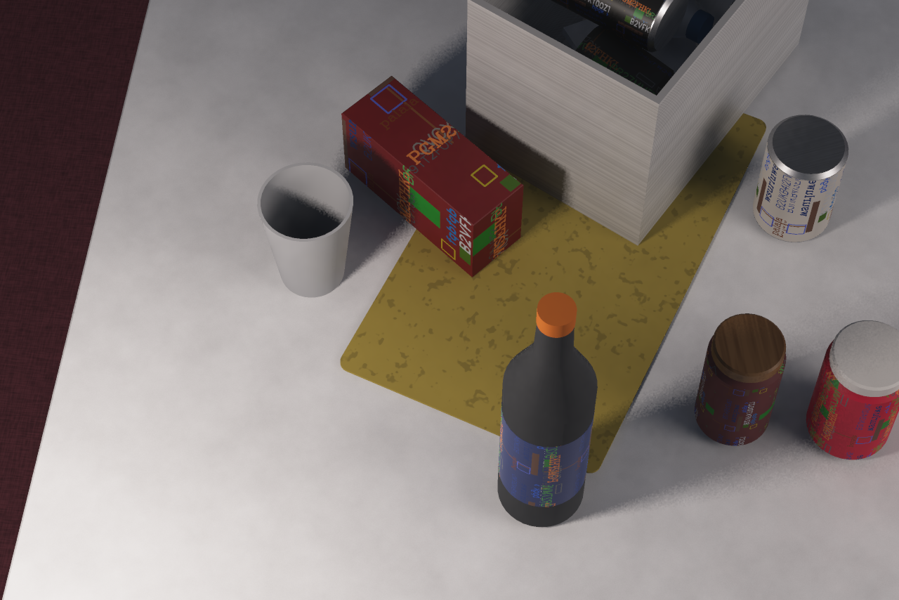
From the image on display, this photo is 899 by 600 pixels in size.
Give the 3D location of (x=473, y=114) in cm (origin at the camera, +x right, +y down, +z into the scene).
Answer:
(2.2, -17.7, 191.2)

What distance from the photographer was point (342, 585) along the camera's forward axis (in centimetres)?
172.2

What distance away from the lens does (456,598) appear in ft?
5.630

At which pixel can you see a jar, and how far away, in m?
[856, 391], 1.688 m

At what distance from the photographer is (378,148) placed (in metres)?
1.860

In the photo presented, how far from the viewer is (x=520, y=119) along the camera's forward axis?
6.126 ft

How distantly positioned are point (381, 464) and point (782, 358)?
36.5 centimetres

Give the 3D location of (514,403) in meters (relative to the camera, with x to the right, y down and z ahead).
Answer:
(0.052, 0.082, 1.595)

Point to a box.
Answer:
[432,175]

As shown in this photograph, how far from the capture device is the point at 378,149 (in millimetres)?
1862

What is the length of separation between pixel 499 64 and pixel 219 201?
31.1 centimetres

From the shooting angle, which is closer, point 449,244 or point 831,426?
point 831,426

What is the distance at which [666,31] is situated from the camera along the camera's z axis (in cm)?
180.9

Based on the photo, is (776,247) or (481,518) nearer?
(481,518)

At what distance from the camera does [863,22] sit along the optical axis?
2049 millimetres

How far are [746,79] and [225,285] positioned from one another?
0.535 meters

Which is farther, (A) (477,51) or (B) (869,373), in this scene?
(A) (477,51)

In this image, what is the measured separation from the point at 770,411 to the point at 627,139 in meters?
0.270

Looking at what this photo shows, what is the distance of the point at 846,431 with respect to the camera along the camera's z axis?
1.739 m
